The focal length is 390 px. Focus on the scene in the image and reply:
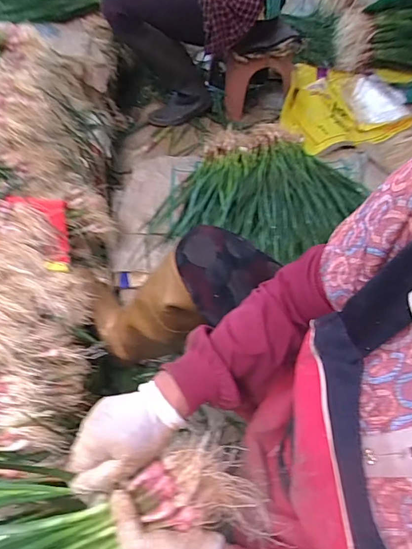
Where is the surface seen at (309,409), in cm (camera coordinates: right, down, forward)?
(8.7, 11.3, 33.2)

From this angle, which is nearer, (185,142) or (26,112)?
(26,112)

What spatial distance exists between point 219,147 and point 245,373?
1.040 meters

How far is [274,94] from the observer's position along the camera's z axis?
1.604 m

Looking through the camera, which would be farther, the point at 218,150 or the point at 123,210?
the point at 218,150

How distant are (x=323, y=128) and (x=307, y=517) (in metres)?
1.352

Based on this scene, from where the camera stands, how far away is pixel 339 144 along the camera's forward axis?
1.365 m

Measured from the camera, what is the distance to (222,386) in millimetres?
408

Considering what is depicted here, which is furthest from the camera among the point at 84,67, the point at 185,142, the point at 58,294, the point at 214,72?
the point at 214,72

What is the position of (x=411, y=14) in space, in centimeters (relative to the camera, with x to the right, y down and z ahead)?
(82.1, -103.7, 161.1)

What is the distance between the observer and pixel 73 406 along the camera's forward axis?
2.015 feet

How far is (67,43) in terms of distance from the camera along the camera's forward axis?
1.212 meters

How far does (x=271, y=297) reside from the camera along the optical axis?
44.2cm

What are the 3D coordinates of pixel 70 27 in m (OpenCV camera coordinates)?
(-0.447, -0.813, 1.306)

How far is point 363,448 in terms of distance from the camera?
278 mm

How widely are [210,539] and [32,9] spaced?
154.6 cm

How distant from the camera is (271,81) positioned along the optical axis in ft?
5.408

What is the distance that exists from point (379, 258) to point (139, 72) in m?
1.602

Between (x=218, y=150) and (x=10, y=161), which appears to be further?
(x=218, y=150)

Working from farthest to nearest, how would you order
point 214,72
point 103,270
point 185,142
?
point 214,72, point 185,142, point 103,270

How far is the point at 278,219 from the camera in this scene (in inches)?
41.42

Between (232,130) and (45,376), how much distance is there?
3.623ft

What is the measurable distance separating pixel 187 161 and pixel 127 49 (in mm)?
547
